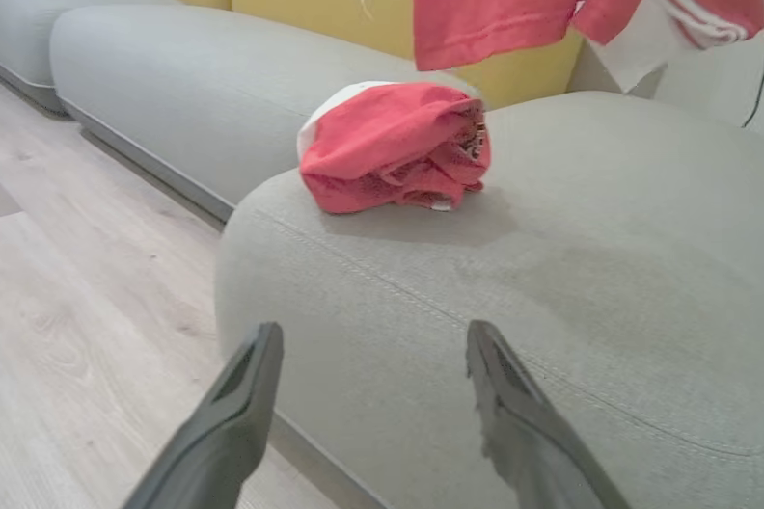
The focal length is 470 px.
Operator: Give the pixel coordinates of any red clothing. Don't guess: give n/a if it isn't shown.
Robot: (x=395, y=144)
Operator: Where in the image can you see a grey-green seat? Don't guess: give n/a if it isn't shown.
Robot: (x=621, y=266)
